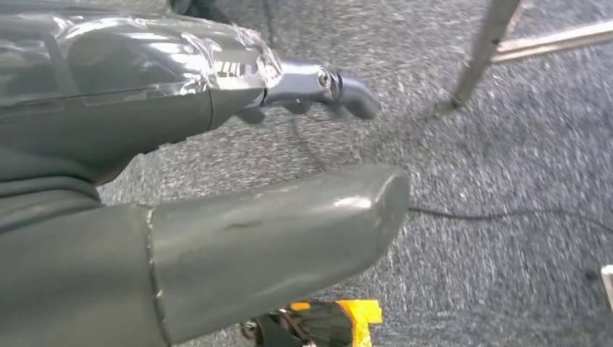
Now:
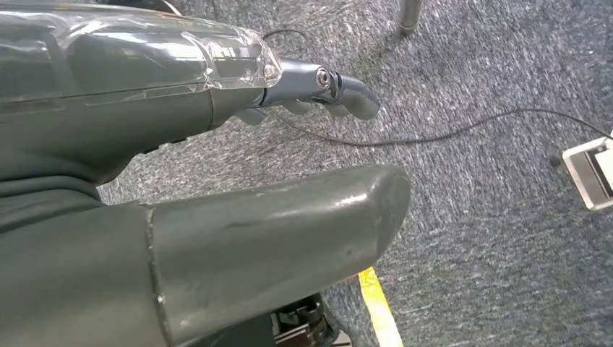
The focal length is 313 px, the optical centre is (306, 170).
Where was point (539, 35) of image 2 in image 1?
[597, 139]
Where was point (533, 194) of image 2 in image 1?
[559, 304]
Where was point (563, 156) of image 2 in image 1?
[602, 271]
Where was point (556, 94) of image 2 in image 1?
[605, 204]
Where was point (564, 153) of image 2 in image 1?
[604, 269]
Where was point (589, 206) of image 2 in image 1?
out of view
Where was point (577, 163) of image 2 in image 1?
out of view
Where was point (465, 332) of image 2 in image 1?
out of view
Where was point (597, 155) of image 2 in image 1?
out of view
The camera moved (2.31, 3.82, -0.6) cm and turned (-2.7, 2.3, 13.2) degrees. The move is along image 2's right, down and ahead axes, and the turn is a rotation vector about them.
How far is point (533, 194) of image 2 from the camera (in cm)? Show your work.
Same point in image 1: (559, 304)
Lens distortion: small
With the camera's turn undone = (559, 304) rotated by (2.7, -2.3, -13.2) degrees = (556, 226)
Shift in y = 226 - 194 = 32 px
Pixels from centre = 226 - 170 = 56 px
Depth = (focal length * move down - pixels from centre * move ahead) / shift = (313 * 3.82 - 56 * (-0.6)) / 32 = (1195.66 - (-33.6)) / 32 = 1229.26 / 32 = 38.4 cm
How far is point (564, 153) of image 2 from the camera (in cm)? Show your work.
Same point in image 1: (604, 269)
Lens distortion: small
With the camera's turn undone = (604, 269) rotated by (2.7, -2.3, -13.2) degrees = (591, 184)
Shift in y = 184 - 153 = 31 px
Pixels from centre = 184 - 170 = 14 px
Depth = (focal length * move down - pixels from centre * move ahead) / shift = (313 * 3.82 - 14 * (-0.6)) / 31 = (1195.66 - (-8.4)) / 31 = 1204.06 / 31 = 38.8 cm
